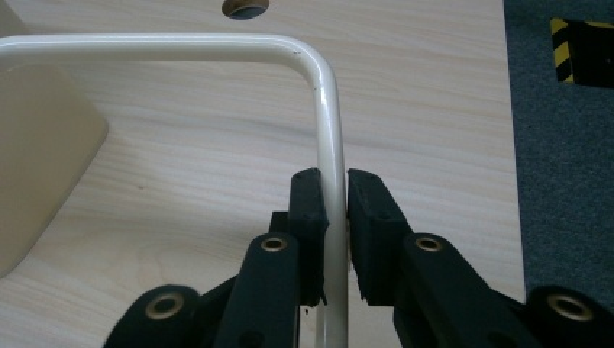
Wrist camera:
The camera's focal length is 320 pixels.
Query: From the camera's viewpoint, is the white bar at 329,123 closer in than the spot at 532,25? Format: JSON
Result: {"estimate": true}
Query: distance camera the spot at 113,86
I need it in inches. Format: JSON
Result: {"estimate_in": 10.8}
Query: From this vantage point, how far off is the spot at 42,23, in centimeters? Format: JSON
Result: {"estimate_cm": 32.6}
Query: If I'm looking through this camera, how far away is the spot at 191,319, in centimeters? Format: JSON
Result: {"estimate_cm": 5.4}
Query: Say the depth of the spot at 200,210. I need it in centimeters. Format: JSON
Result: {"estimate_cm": 21.0}
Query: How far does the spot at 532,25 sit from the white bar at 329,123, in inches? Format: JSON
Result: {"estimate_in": 61.2}
